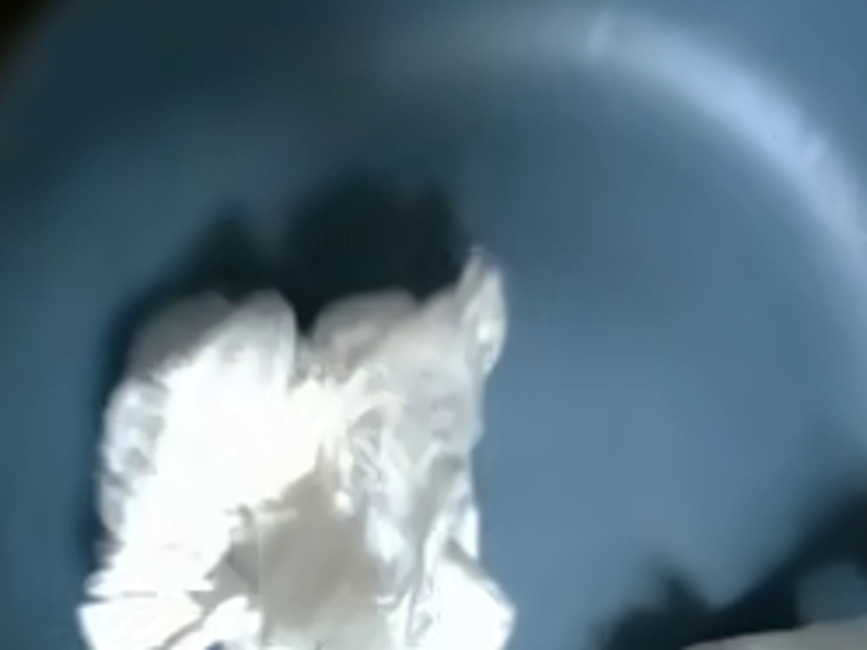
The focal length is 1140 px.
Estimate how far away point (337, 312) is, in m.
0.172
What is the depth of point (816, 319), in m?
0.214
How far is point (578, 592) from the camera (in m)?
0.213
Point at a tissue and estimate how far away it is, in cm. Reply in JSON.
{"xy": [291, 522], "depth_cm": 17.1}
